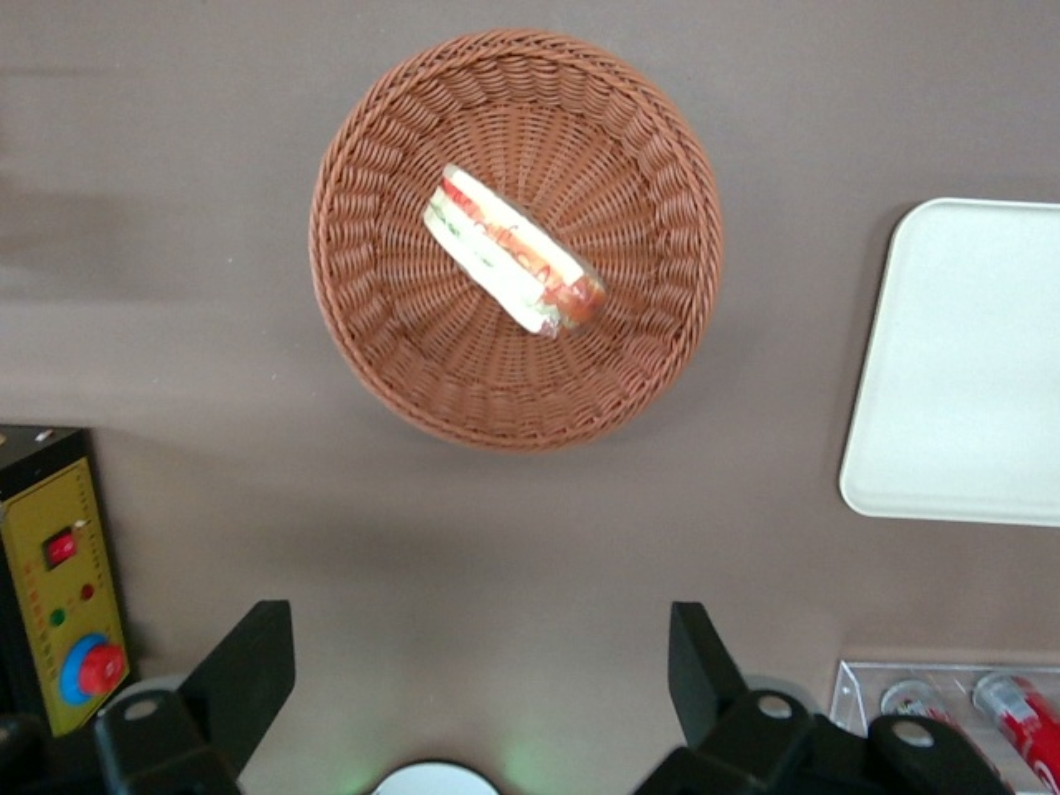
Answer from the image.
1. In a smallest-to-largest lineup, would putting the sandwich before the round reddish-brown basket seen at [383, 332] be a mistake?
no
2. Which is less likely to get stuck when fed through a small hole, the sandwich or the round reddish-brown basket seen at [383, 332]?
the sandwich
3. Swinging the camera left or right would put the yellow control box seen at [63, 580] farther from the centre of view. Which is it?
right
